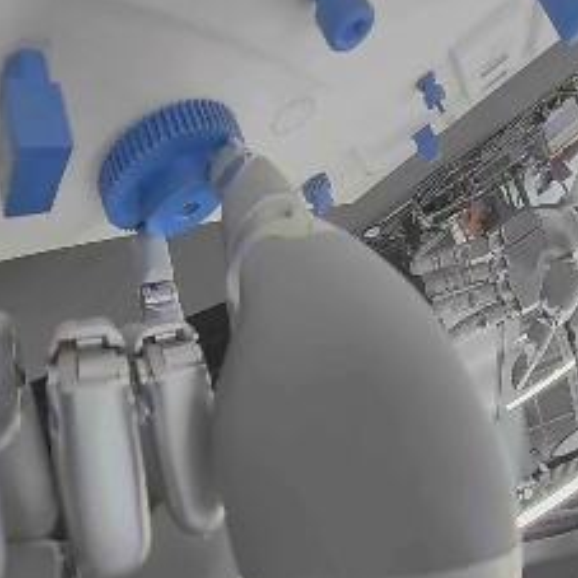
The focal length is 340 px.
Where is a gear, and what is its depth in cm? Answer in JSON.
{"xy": [164, 169], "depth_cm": 11.6}
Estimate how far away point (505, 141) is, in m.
0.542
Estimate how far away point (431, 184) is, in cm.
61.5
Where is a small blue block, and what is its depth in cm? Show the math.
Location: (36, 128)
Edges: (34, 49), (34, 215)
Size in the image = 215 - 49 = 166 px
Actual size ≈ 3.1 cm
Distance = focal length * actual size / size in the image = 340 * 3.1 / 166 = 6.3 cm
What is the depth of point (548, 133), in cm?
67.5
